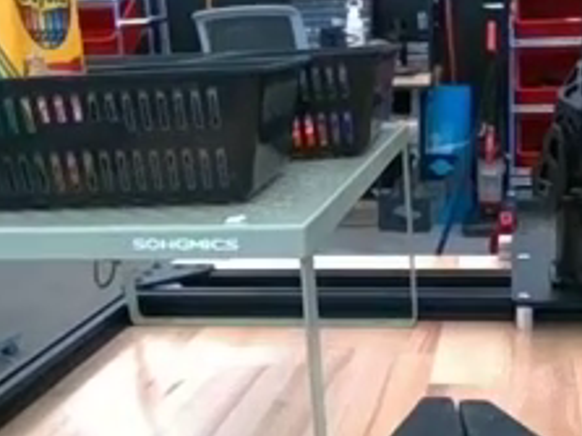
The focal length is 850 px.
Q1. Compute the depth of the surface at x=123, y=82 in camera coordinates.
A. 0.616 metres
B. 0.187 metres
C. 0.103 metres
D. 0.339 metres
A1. D. 0.339 metres

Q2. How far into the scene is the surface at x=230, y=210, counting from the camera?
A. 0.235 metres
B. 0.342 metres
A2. B. 0.342 metres

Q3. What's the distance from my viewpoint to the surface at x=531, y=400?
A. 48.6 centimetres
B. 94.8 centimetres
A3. A. 48.6 centimetres

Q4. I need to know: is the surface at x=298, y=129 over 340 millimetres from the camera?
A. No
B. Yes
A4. B. Yes

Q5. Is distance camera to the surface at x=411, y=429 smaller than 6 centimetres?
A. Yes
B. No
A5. B. No

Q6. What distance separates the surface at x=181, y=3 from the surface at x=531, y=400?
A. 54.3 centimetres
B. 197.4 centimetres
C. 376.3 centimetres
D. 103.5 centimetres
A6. C. 376.3 centimetres

